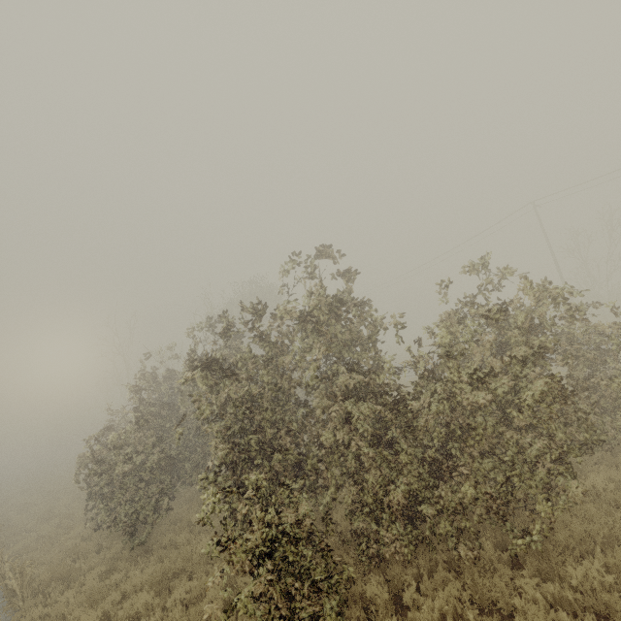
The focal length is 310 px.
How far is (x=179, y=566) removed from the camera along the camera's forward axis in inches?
350

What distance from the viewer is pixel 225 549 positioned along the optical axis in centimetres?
427

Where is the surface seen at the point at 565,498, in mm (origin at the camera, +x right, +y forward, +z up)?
(4640, 5656, -3420)

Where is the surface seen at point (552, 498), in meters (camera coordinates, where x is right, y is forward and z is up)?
(4.75, 6.10, -3.69)

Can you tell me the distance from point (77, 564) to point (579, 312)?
1669 centimetres

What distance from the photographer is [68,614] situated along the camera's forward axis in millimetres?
8242

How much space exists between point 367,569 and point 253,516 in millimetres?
4355

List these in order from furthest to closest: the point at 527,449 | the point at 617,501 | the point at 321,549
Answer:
the point at 617,501
the point at 527,449
the point at 321,549

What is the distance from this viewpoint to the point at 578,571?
487 centimetres

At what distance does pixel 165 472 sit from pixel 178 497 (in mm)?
2669

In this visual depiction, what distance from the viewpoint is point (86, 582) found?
364 inches

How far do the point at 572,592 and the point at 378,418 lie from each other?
388 centimetres

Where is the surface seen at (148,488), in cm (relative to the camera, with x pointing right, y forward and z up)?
(-588, 1130, -648)

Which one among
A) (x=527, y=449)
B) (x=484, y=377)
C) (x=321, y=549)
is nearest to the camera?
(x=321, y=549)

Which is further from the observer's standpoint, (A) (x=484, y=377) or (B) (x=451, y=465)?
(B) (x=451, y=465)

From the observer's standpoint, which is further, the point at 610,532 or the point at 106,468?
the point at 106,468

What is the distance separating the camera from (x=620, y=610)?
4543 mm

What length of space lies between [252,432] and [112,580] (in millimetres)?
6498

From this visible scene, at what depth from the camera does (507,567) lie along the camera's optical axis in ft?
19.3

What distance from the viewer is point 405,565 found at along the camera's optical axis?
22.2 ft

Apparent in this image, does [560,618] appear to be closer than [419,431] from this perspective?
Yes
